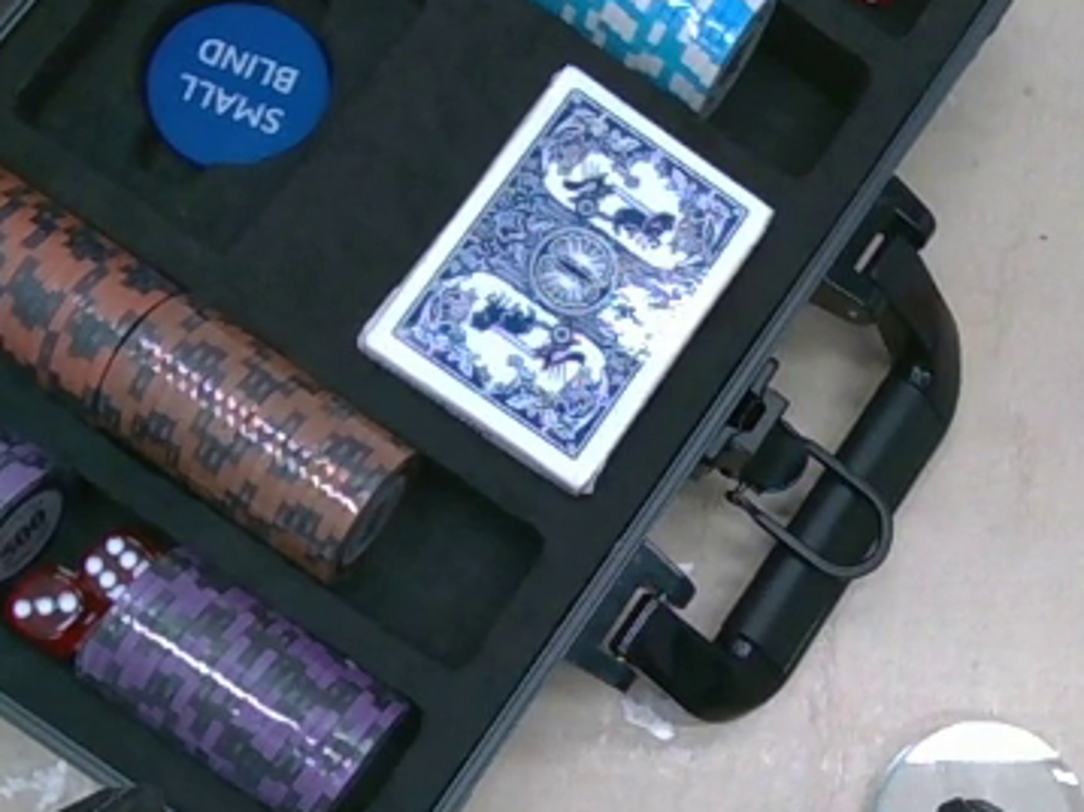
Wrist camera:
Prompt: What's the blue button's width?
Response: roughly 4.8 centimetres

